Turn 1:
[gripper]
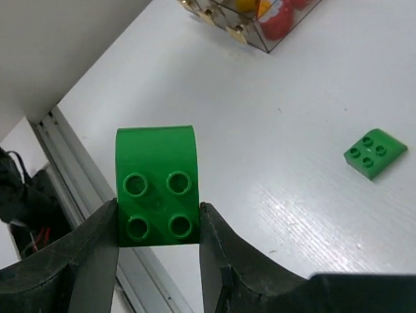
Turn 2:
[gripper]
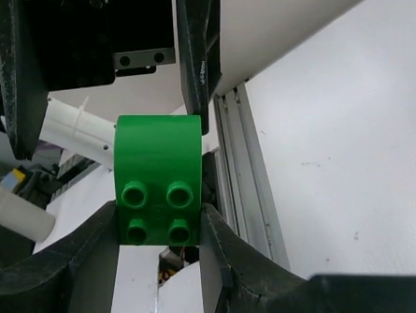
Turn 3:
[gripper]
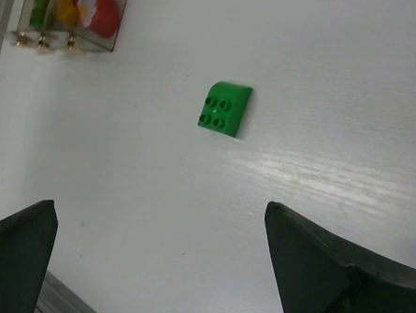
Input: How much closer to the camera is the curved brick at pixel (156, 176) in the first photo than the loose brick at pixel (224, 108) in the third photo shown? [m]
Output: 0.174 m
